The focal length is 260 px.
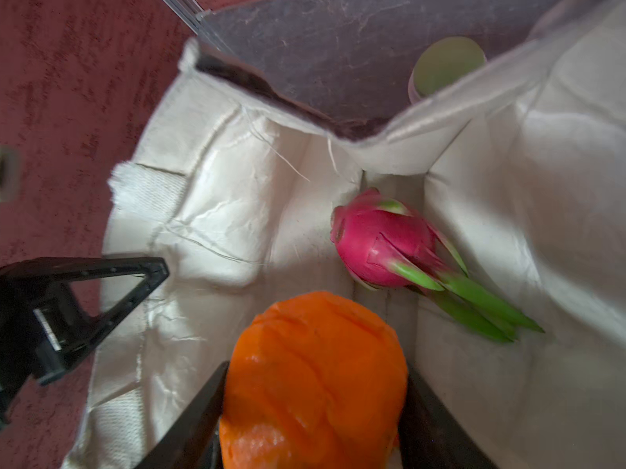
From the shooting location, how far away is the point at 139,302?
0.611 ft

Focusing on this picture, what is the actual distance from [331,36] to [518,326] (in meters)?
0.430

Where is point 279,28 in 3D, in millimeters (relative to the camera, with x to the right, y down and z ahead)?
(-60, -342, 457)

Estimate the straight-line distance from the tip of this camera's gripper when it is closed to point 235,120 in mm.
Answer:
115

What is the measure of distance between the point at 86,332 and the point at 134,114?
511 millimetres

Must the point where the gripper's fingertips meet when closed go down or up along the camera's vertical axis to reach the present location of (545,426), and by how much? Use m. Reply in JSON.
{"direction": "down", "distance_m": 0.053}

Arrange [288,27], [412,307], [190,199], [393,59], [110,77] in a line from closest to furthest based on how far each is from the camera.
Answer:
[190,199] < [412,307] < [393,59] < [288,27] < [110,77]

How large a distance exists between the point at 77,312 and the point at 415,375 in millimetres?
201

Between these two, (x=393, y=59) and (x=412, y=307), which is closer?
(x=412, y=307)

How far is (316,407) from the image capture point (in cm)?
7.8

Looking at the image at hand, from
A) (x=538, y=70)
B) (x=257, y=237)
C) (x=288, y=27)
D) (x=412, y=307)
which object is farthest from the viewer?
(x=288, y=27)

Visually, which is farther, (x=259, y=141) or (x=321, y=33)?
(x=321, y=33)

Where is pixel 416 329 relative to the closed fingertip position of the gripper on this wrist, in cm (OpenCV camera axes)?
(11.5, 4.8, 19.5)

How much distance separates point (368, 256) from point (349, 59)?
11.80 inches

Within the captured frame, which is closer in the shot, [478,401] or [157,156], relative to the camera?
[157,156]

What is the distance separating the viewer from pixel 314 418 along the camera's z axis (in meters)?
0.076

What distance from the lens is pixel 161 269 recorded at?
194 mm

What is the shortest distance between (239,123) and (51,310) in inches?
5.98

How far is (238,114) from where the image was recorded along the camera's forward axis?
0.130 metres

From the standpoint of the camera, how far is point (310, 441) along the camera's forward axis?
7.3 cm

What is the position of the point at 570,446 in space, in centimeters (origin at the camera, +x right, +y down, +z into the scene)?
(12.9, 10.0, 13.6)

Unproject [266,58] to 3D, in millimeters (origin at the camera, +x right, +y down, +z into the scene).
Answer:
(-83, -293, 460)

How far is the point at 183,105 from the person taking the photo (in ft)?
0.383

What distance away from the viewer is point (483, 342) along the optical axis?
0.229m

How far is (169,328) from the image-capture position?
0.195 metres

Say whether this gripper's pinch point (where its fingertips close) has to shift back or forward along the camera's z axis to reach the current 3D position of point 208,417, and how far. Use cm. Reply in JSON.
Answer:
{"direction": "back", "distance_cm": 2.0}

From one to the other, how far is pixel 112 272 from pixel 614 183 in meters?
0.259
